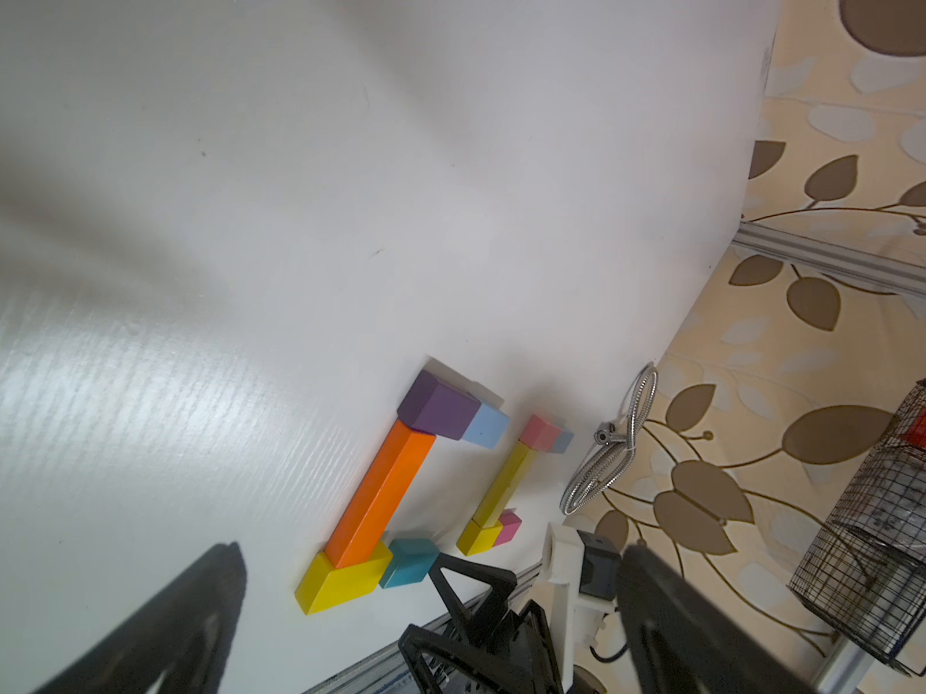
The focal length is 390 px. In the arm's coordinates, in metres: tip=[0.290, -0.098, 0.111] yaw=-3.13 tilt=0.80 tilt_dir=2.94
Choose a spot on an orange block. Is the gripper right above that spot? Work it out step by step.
Orange block: pixel (407, 444)
Going straight down, the gripper lands at: (254, 375)
Offset right in the image ≈ 0.063 m
Offset up in the image ≈ -0.079 m
Image right, in the arm's axes = (cos(yaw), sin(yaw)) = (cos(-3.13), sin(-3.13)) = (-1.000, -0.012)
Image up, in the arm's axes = (-sin(yaw), cos(yaw)) = (0.012, -1.000)
Move = offset right × image right + offset up × image up = 0.063 × (-1.000, -0.012) + (-0.079) × (0.012, -1.000) = (-0.064, 0.078) m
Goal = tip + move = (0.290, -0.098) + (-0.064, 0.078) = (0.226, -0.020) m
Distance to move = √((-0.064)² + 0.078²) = 0.101 m
Lined up (within 0.02 m)? 0.101 ≥ 0.02, so no
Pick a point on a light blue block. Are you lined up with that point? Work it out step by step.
Light blue block: pixel (415, 553)
Going straight down, the gripper lands at: (254, 375)
Offset right in the image ≈ 0.067 m
Offset up in the image ≈ -0.203 m
Image right, in the arm's axes = (cos(yaw), sin(yaw)) = (cos(-3.13), sin(-3.13)) = (-1.000, -0.012)
Image up, in the arm's axes = (-sin(yaw), cos(yaw)) = (0.012, -1.000)
Move = offset right × image right + offset up × image up = 0.067 × (-1.000, -0.012) + (-0.203) × (0.012, -1.000) = (-0.069, 0.202) m
Goal = tip + move = (0.290, -0.098) + (-0.069, 0.202) = (0.221, 0.104) m
Distance to move = √((-0.069)² + 0.202²) = 0.213 m
Lined up (within 0.02 m)? 0.213 ≥ 0.02, so no
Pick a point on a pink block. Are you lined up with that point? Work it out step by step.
Pink block: pixel (511, 526)
Going straight down, the gripper lands at: (254, 375)
Offset right in the image ≈ 0.206 m
Offset up in the image ≈ -0.325 m
Image right, in the arm's axes = (cos(yaw), sin(yaw)) = (cos(-3.13), sin(-3.13)) = (-1.000, -0.012)
Image up, in the arm's axes = (-sin(yaw), cos(yaw)) = (0.012, -1.000)
Move = offset right × image right + offset up × image up = 0.206 × (-1.000, -0.012) + (-0.325) × (0.012, -1.000) = (-0.210, 0.323) m
Goal = tip + move = (0.290, -0.098) + (-0.210, 0.323) = (0.080, 0.225) m
Distance to move = √((-0.210)² + 0.323²) = 0.385 m
Lined up (within 0.02 m)? 0.385 ≥ 0.02, so no
